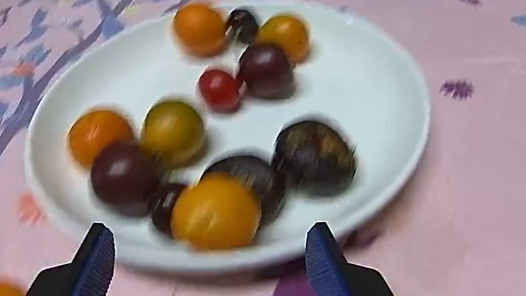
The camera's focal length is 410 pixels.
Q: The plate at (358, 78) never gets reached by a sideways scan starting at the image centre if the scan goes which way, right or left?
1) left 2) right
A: 1) left
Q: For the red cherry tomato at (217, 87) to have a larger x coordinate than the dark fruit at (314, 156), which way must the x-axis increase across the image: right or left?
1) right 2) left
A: 2) left
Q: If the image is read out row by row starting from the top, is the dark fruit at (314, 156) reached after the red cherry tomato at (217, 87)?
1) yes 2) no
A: 1) yes
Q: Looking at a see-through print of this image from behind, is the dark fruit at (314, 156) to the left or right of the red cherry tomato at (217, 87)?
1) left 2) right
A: 1) left
